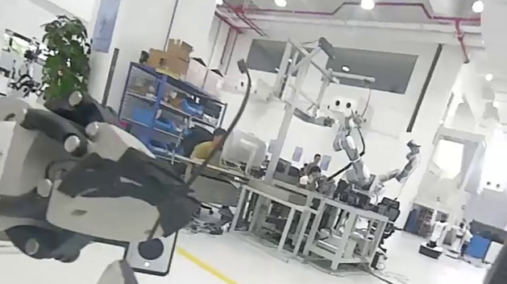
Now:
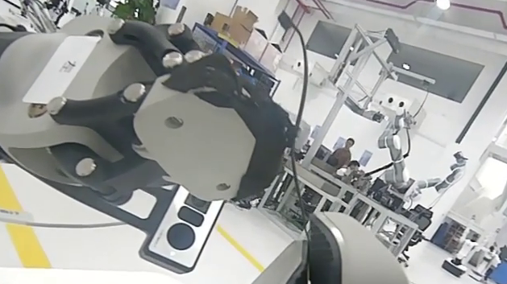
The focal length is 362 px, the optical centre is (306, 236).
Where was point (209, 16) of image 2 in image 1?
[144, 53]
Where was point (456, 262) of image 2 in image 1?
[431, 245]
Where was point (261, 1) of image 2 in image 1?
[192, 30]
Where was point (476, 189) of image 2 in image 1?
[435, 172]
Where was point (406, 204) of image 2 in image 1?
[373, 199]
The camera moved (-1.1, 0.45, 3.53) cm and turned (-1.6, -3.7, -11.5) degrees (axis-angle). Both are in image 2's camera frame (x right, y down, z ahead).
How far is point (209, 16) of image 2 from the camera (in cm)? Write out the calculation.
Same point in image 1: (144, 53)
Lens distortion: small
Corrected for the turn = (144, 53) rotated by (1.6, 3.7, 11.5) degrees = (209, 18)
Parallax in y = 18 - 16 = 2 px, too small to triangulate
Estimated depth: about 448.5 cm
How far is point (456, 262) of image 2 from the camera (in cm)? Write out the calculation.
Same point in image 1: (431, 245)
Lens distortion: small
Corrected for the turn = (431, 245) rotated by (1.6, 3.7, 11.5) degrees = (454, 263)
Parallax in x = 454 - 456 = -2 px, too small to triangulate
Estimated depth: about 641.8 cm
